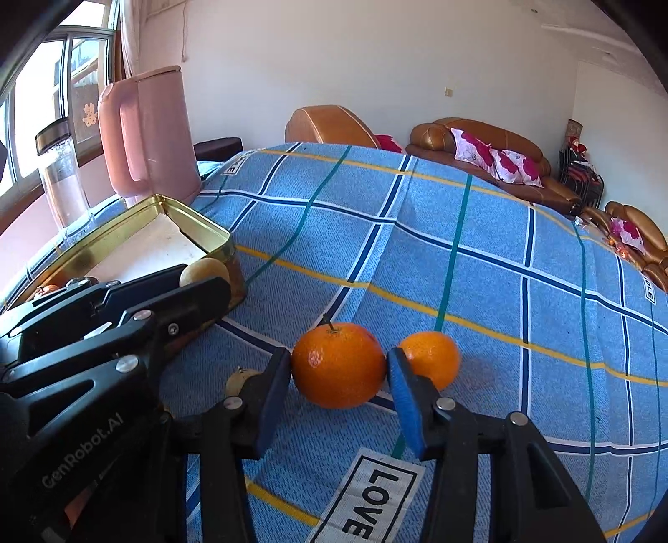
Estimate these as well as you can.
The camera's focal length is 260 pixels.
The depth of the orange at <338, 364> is 11.1 centimeters.
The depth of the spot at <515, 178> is 179.2 centimeters.
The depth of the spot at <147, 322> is 6.6 centimeters.
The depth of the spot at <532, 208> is 20.7 centimeters.
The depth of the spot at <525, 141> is 205.1 centimeters.
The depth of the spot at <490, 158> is 177.2 centimeters.
